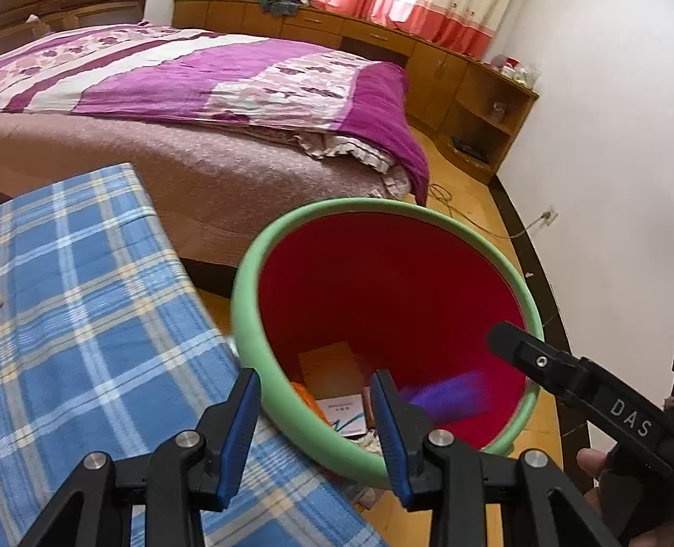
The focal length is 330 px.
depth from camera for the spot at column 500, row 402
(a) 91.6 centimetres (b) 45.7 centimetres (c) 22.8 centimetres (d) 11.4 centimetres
(c)

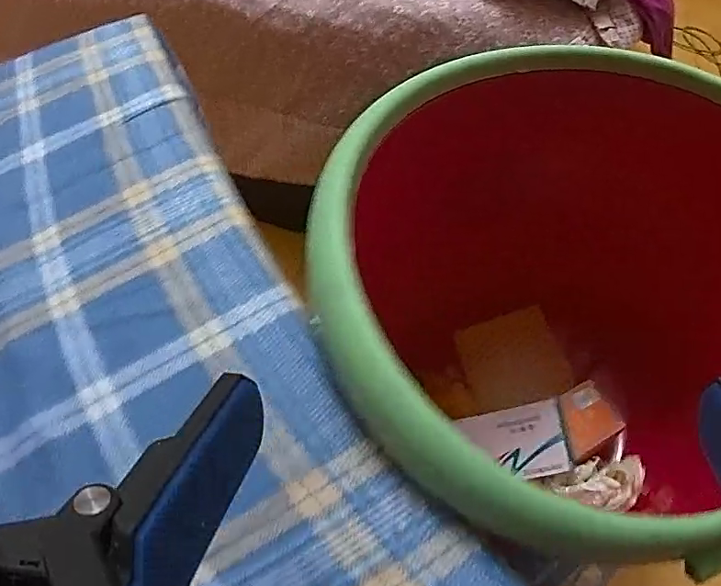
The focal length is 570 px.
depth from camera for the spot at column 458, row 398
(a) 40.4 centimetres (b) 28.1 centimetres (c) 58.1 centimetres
(a)

